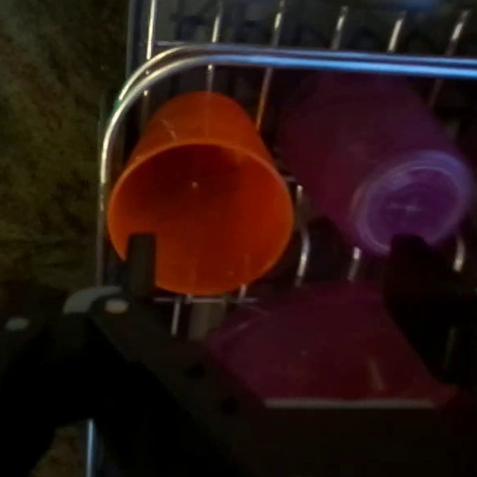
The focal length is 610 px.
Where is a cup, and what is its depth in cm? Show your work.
Position in the image: (373, 160)
Endpoints: (310, 203), (432, 116)
Size in the image = √((432 - 310)² + (203 - 116)²) = 150 px
True size ≈ 6.6 cm
Distance from the camera = focal length × true size / size in the image = 610 × 6.6 / 150 = 26.8 cm
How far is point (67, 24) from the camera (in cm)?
34.0
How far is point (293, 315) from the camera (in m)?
0.328
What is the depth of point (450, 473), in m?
0.083
